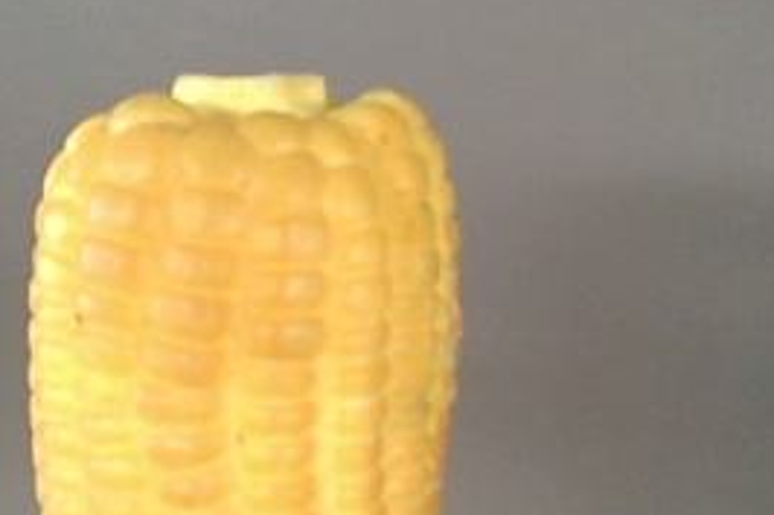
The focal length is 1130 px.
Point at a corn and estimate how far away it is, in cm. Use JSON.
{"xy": [248, 242], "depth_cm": 11.3}
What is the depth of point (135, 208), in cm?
11.3
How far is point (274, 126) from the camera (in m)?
0.119
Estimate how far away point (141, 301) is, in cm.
11.3
